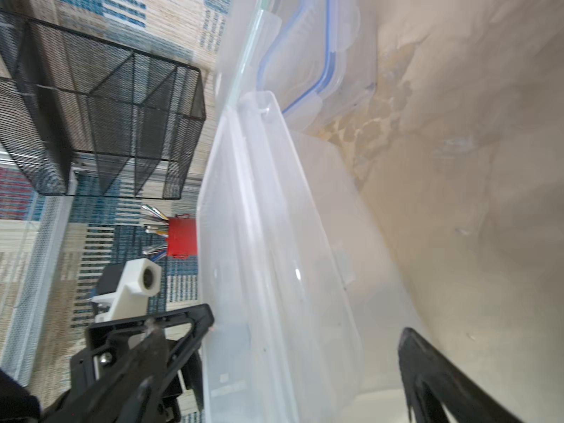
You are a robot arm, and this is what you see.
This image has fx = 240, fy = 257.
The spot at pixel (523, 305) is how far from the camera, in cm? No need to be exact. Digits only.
12
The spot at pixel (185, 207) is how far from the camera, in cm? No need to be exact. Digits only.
80
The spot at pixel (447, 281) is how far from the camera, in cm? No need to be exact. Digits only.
15
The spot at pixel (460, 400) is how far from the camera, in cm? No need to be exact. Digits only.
6
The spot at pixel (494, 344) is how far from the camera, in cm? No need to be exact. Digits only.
12
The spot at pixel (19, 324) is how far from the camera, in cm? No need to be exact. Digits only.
50
